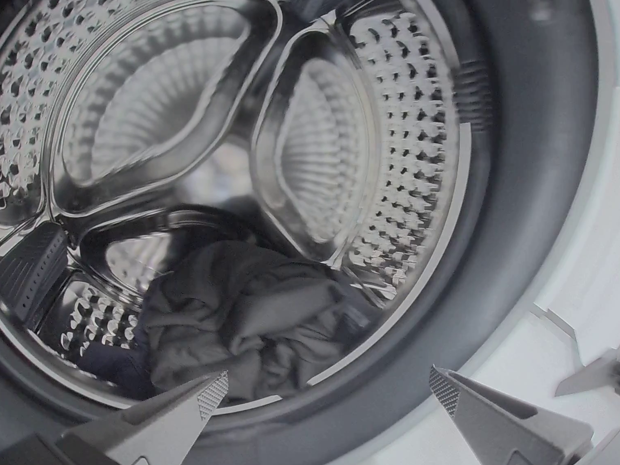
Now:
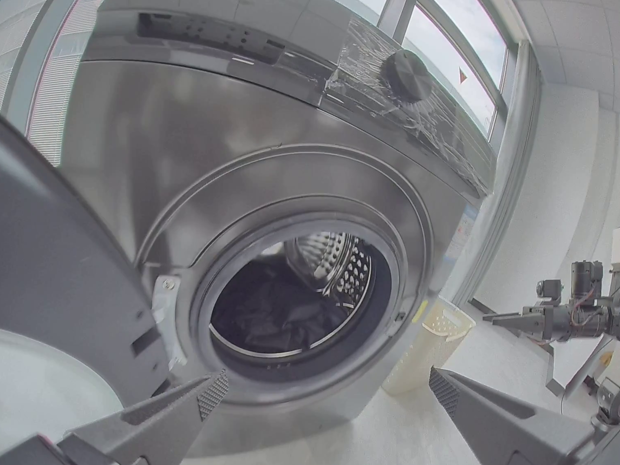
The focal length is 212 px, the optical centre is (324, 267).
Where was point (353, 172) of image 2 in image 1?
out of view
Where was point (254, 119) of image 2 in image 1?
out of view
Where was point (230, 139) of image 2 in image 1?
out of view
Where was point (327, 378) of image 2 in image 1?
[350, 463]
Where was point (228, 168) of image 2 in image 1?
out of view
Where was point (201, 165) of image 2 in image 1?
out of view
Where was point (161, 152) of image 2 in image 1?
out of view
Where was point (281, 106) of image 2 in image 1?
out of view
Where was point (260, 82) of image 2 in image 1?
out of view
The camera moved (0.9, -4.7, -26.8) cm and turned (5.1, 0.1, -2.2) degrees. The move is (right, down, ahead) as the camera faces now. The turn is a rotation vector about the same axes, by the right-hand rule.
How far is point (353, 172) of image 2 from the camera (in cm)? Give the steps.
Match in image 1: out of view, so can't triangulate
Depth ~ 20.6 cm
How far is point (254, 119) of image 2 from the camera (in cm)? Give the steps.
Match in image 1: out of view, so can't triangulate
Depth ~ 14.1 cm
